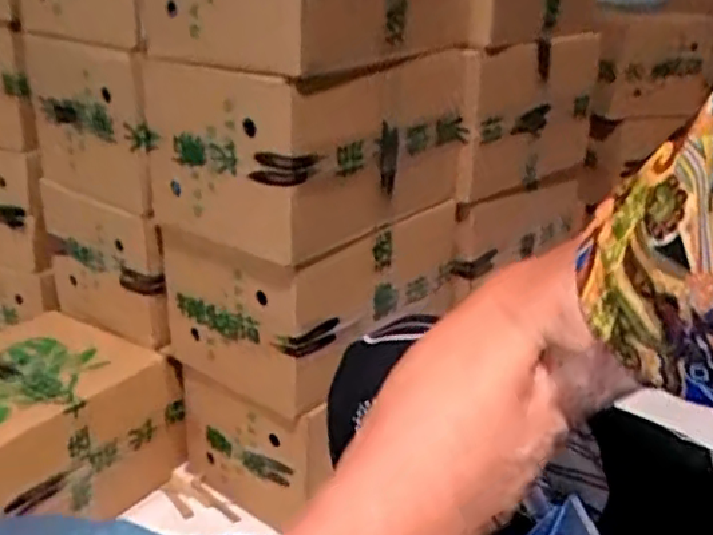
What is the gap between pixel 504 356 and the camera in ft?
1.164

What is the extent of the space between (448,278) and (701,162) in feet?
2.306

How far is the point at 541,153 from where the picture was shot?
42.42 inches

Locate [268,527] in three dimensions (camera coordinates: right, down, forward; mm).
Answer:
(-104, 305, 935)

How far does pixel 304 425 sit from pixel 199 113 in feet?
1.141

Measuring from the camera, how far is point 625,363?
0.342m

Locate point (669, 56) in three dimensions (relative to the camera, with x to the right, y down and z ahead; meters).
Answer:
(0.560, -0.377, 1.449)

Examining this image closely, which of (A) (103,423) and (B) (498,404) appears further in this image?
(A) (103,423)

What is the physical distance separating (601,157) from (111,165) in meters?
0.881

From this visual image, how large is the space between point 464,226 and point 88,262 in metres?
0.482

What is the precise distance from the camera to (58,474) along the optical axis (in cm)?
85.3

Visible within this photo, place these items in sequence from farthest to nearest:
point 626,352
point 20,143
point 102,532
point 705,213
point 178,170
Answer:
1. point 20,143
2. point 178,170
3. point 102,532
4. point 626,352
5. point 705,213

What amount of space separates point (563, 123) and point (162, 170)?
55.3 centimetres

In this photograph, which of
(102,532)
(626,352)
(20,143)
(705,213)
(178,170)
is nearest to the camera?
(705,213)

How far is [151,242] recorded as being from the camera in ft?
3.115

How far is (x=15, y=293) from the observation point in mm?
1176

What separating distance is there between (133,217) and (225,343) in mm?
218

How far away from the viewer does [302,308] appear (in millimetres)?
811

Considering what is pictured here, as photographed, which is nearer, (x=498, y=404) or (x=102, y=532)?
(x=498, y=404)

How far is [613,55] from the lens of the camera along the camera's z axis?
1.367 metres

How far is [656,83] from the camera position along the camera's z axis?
1.447 metres

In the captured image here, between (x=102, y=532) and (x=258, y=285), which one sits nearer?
(x=102, y=532)

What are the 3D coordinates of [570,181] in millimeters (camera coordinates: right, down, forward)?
(309, -125, 1165)
